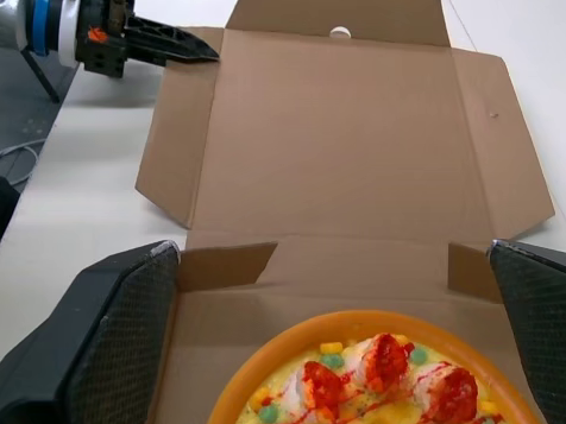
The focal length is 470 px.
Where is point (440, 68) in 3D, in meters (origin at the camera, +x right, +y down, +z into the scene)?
(0.154, -0.140, 0.447)

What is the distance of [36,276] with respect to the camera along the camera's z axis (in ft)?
0.969

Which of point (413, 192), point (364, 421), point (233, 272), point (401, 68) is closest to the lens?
point (364, 421)

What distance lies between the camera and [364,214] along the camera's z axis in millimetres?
330

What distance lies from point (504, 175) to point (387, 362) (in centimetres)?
20.0

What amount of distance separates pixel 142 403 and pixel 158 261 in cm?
2.6

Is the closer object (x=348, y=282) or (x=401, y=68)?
(x=348, y=282)

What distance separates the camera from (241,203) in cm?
33.2

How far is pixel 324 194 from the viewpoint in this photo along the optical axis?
1.115ft

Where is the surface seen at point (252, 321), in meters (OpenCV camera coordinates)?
(-0.018, 0.065, 0.275)

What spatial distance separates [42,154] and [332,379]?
27.4cm

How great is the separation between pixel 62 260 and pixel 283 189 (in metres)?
0.155

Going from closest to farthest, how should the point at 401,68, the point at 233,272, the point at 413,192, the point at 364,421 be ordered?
1. the point at 364,421
2. the point at 233,272
3. the point at 413,192
4. the point at 401,68

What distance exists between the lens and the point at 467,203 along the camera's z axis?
1.113ft

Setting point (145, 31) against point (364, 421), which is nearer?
point (364, 421)

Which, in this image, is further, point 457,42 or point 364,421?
point 457,42

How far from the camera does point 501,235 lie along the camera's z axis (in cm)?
31.9

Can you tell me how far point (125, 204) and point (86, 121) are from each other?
9.9 cm

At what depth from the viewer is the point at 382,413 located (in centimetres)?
22.9

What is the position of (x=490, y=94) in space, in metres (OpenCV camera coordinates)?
(0.192, -0.109, 0.421)

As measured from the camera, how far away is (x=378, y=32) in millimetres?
445

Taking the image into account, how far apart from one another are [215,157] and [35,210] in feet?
0.431

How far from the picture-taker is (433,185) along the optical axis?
35.0 centimetres
